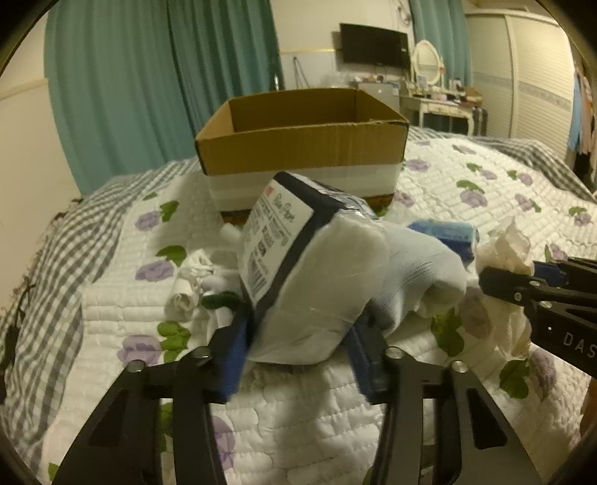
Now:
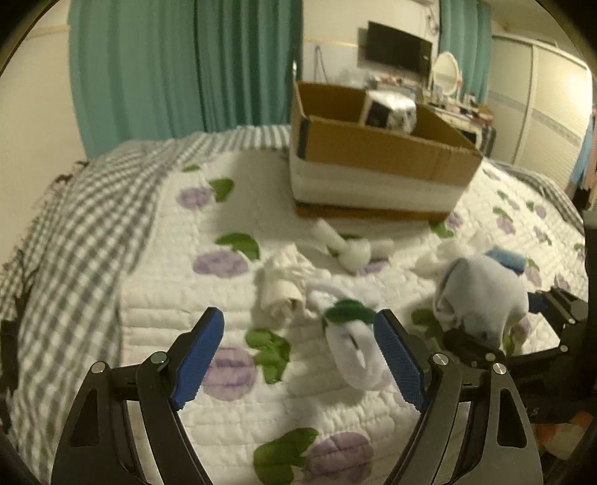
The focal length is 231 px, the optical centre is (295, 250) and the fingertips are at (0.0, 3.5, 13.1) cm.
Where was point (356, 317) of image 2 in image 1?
[223, 305]
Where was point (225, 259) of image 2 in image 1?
[159, 267]
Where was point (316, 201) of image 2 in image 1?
[233, 209]
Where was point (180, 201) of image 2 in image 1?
[137, 225]
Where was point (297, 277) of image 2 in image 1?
[192, 276]
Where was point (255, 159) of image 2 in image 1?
[199, 180]
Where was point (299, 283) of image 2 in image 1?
[194, 280]
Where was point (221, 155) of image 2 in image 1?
[174, 180]
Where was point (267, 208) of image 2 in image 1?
[201, 221]
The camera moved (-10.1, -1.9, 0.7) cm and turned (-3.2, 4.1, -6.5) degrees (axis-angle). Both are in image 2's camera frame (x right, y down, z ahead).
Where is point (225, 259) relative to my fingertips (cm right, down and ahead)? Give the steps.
Same point in image 1: (159, 267)
Lens distortion: too large to triangulate
Estimated depth ~ 19.9 cm
Right of the camera ~ -6.3 cm
Down from the camera ~ 0.8 cm
From the fingertips = (right, down, depth) - fingertips = (-6.3, 0.8, 19.9) - (0.0, 3.5, 13.1) = (-6.3, -2.7, 6.8) cm
Is that point where the fingertips would close? no
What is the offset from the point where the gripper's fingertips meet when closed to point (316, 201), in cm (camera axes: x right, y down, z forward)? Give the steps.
Same point in image 1: (233, 209)
Lens distortion: small
With the camera's turn undone = (233, 209) rotated by (3.2, -4.1, 6.5) degrees = (220, 187)
Disparity in x = 220 - 316 = -96 px
Pixels from centre = 220 - 295 = -75 px
Depth = (focal length * move right - pixels from centre * move ahead) / disparity = (231 * (-10.1) - (-75) * 0.7) / (-96) = (-2333.1 - (-52.5)) / (-96) = -2280.6 / (-96) = 23.8 cm
Right of the camera = (x - centre x) * depth / focal length = (316 - 295) * 23.8 / 231 = 2.2 cm
Down from the camera = (y - centre y) * depth / focal length = (201 - 250) * 23.8 / 231 = -5.0 cm
From the fingertips = (right, down, depth) - fingertips = (2.2, -5.0, 23.8) - (0.0, 3.5, 13.1) = (2.2, -8.5, 10.7) cm
Is that point where the fingertips would close? no
